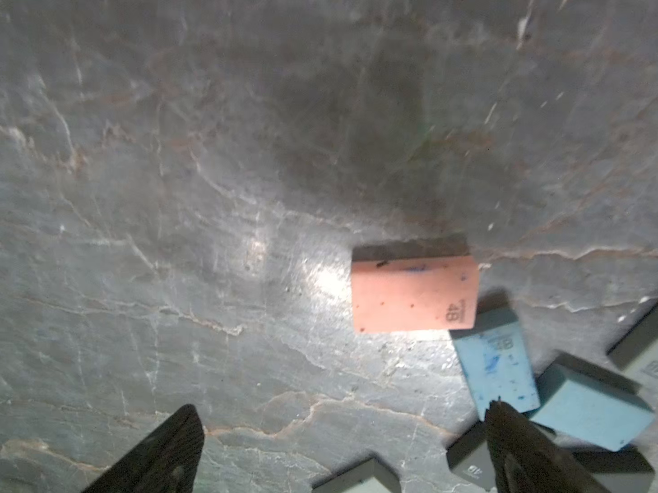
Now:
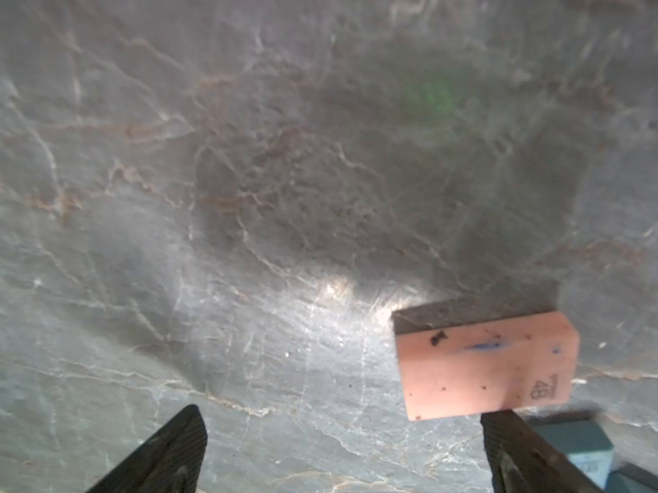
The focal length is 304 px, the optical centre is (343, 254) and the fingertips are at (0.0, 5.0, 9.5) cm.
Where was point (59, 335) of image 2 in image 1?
[79, 273]
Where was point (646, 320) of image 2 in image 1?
[516, 197]
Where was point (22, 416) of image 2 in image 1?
[57, 358]
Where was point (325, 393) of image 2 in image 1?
[282, 304]
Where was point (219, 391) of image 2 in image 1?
[200, 313]
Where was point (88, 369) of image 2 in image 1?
[101, 303]
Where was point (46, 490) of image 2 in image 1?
[78, 438]
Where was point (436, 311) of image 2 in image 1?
[349, 212]
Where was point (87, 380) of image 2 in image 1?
[102, 314]
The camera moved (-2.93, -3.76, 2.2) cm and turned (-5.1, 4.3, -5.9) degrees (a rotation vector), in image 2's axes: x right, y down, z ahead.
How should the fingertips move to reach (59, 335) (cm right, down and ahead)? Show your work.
In image 1: (79, 273)
Lens distortion: small
With the camera's turn undone = (79, 273) rotated by (5.1, -4.3, 5.9) degrees = (36, 216)
Disparity in y = 216 − 335 = -119 px
Pixels from centre = 216 − 254 = -38 px
Depth = (focal length × move down − pixels from centre × move ahead) ÷ disparity = (304 × (-3.76) − (-38) × 2.2) ÷ (-119) = (-1143.04 − (-83.6)) ÷ (-119) = -1059.44 ÷ (-119) = 8.9 cm
Right of the camera ≈ -8.4 cm
Down from the camera ≈ 2.2 cm
From the fingertips = (right, down, depth) − fingertips = (-8.4, 2.2, 8.9) − (0.0, 5.0, 9.5) = (-8.4, -2.8, -0.6) cm
Would the fingertips close on that exact spot? no
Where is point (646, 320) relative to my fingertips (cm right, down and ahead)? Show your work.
In image 1: (516, 197)
Lens distortion: small
With the camera's turn undone = (516, 197) rotated by (5.1, -4.3, 5.9) degrees = (496, 188)
Disparity in x = 496 − 646 = -150 px
Pixels from centre = 496 − 343 = 153 px
Depth = (focal length × move right − pixels from centre × move ahead) ÷ disparity = (304 × (-2.93) − 153 × 2.2) ÷ (-150) = (-890.72 − 336.6) ÷ (-150) = -1227.32 ÷ (-150) = 8.2 cm
Right of the camera = (x − centre x) × depth ÷ focal length = (646 − 343) × 8.2 ÷ 304 = 8.2 cm
Down from the camera = (y − centre y) × depth ÷ focal length = (320 − 254) × 8.2 ÷ 304 = 1.8 cm
From the fingertips = (right, down, depth) − fingertips = (8.2, 1.8, 8.2) − (0.0, 5.0, 9.5) = (8.2, -3.2, -1.3) cm
Would the fingertips close on that exact spot? no
